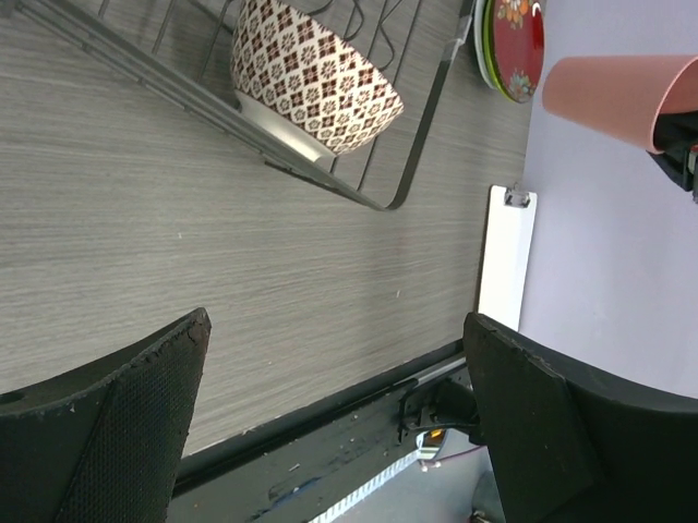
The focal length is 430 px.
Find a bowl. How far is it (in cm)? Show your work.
Pixel: (303, 84)
Edges: (234, 37), (376, 134)
Span in pixels = √((376 − 234)² + (134 − 37)²) = 172 px
Actual span ≈ 9.6 cm
Depth = focal length × actual span ÷ span in pixels = 430 × 9.6 ÷ 172 = 24.0 cm
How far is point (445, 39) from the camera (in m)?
0.502
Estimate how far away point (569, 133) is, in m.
0.783
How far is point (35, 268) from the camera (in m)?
0.237
